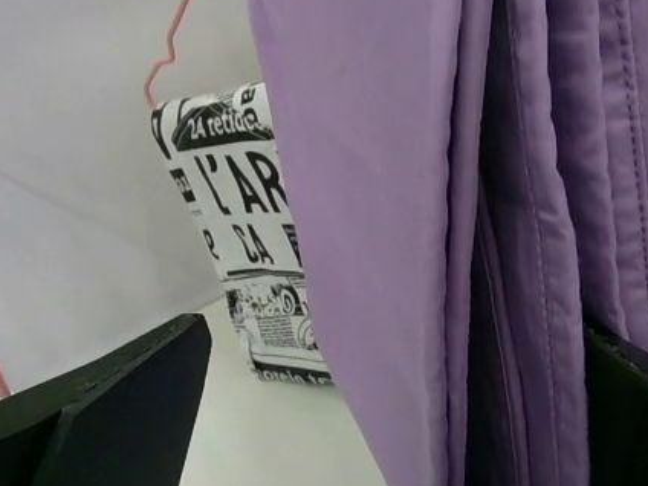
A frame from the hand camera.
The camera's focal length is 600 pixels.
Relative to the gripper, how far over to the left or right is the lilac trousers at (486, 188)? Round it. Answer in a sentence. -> The left/right displacement of the lilac trousers at (486, 188) relative to the tool tip is 2 centimetres right.
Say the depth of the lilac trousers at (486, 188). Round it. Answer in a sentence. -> Relative to the camera, the lilac trousers at (486, 188) sits at a depth of 12 centimetres.
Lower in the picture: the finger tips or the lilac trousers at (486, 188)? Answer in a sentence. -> The finger tips are lower in the picture.
